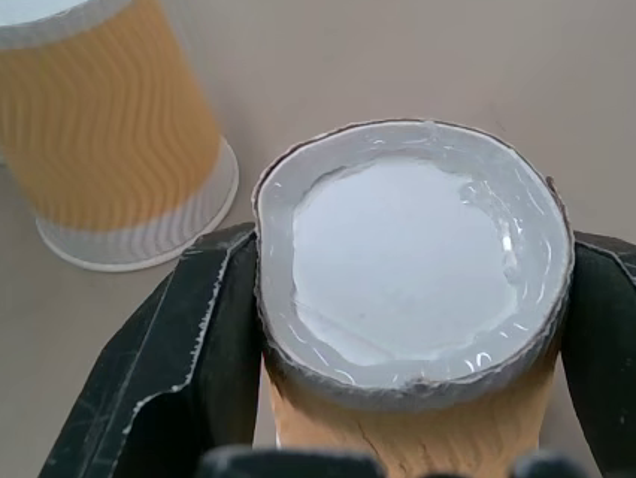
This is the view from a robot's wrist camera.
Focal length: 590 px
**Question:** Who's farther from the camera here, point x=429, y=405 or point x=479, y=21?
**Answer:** point x=479, y=21

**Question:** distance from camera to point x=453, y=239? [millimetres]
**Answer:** 93

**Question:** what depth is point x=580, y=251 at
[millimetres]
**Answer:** 89

